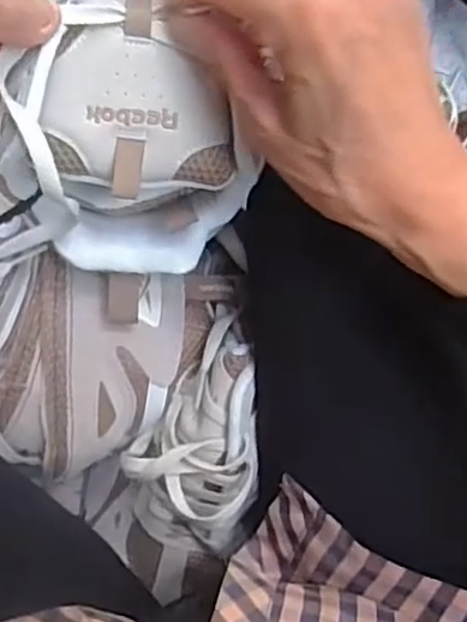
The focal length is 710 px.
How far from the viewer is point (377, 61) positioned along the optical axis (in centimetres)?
22.6

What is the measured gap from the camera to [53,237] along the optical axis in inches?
13.41

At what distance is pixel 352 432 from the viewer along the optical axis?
34.5cm

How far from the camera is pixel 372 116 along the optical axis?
0.232m

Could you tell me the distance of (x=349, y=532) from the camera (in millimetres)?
345

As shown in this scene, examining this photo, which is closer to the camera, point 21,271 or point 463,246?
point 463,246

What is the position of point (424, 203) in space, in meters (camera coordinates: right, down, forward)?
(0.065, -0.037, 0.242)

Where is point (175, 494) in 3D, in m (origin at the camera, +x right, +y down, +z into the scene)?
(-0.031, 0.099, 0.394)

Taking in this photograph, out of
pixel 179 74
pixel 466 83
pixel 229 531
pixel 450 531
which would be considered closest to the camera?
pixel 179 74

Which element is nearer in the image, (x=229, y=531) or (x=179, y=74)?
(x=179, y=74)

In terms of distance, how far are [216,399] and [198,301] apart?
0.186ft

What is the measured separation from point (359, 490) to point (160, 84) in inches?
8.15

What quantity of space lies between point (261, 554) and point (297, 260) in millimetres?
163

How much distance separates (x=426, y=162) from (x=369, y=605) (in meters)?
0.218

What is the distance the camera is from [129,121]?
0.291m

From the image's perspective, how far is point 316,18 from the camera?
0.713 ft

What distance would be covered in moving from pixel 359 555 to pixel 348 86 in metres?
0.222

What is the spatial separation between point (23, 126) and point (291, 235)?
144mm

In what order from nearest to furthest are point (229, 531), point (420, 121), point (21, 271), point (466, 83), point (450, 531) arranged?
point (420, 121) → point (450, 531) → point (21, 271) → point (229, 531) → point (466, 83)

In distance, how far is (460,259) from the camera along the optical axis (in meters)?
0.242

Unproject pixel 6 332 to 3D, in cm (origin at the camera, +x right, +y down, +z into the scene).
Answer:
(-11.7, 1.1, 36.8)

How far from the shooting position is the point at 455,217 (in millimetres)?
243

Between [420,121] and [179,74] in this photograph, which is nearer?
[420,121]
